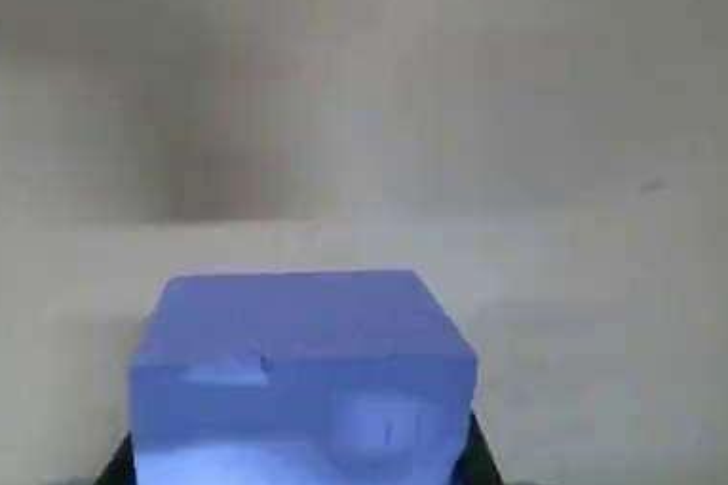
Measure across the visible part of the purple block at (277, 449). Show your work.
True span ≈ 5.5 cm
Edge pixels: (135, 449), (460, 449)
Apparent span = 460 - 135 = 325 px
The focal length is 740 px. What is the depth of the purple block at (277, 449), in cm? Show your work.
Distance from the camera = focal length × true span / apparent span = 740 × 5.5 / 325 = 12.5 cm
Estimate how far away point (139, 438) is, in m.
0.120
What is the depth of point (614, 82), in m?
0.283
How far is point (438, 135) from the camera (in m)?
0.276
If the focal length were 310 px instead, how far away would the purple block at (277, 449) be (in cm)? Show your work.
Distance from the camera = focal length × true span / apparent span = 310 × 5.5 / 325 = 5.2 cm
